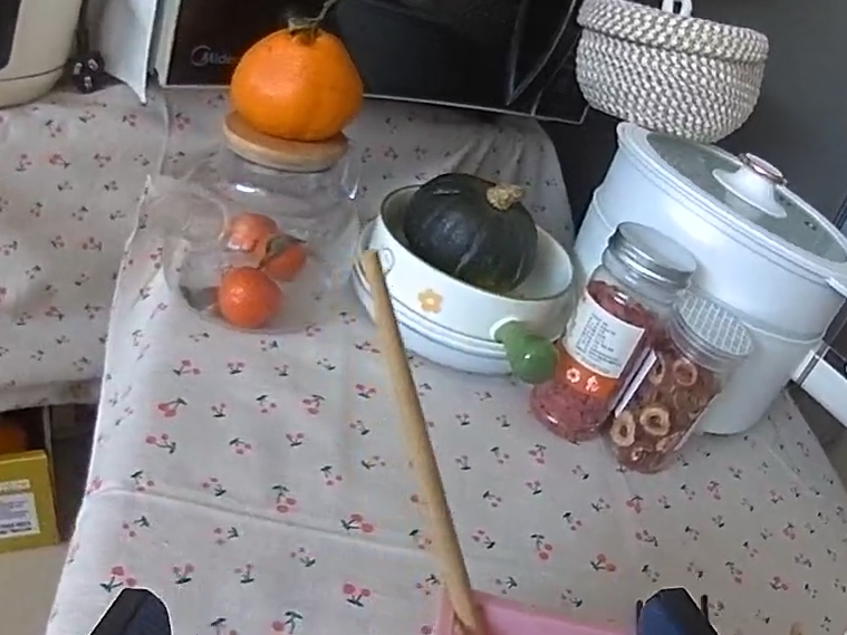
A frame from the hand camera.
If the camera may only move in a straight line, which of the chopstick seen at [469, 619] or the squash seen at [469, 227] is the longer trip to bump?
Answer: the squash
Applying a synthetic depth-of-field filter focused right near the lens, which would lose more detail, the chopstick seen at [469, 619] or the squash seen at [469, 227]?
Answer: the squash
